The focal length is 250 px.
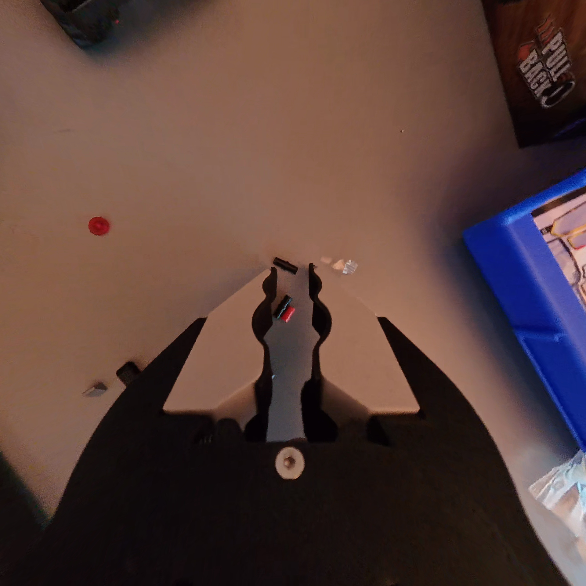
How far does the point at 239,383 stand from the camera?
6.9 cm

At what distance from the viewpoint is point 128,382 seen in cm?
14.6

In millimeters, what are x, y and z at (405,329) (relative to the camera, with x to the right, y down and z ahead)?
(74, 24, 163)

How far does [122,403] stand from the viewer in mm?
64

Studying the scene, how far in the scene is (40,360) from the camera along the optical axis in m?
0.15

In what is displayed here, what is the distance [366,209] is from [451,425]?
0.448 feet

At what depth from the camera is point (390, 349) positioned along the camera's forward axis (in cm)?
8.1

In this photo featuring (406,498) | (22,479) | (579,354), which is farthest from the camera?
(22,479)

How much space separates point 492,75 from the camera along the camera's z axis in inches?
6.67

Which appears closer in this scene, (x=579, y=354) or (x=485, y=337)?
(x=579, y=354)

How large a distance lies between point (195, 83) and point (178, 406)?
19.5cm

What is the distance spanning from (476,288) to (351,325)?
128mm

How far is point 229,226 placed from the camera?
0.523 ft

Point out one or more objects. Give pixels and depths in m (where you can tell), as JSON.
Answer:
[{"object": "clear scrap", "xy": [341, 265]}, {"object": "short black pin", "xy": [284, 265], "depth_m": 0.156}, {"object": "blue bin", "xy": [523, 285], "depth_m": 0.121}, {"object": "red round stud", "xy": [99, 226], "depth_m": 0.153}, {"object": "dark printed box", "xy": [545, 70], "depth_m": 0.144}]

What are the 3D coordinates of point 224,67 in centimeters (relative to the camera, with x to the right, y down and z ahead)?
(-4.5, -14.8, 16.1)

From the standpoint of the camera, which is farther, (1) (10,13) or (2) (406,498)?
(1) (10,13)

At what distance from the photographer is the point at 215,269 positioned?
15.8 cm

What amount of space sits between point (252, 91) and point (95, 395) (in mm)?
216
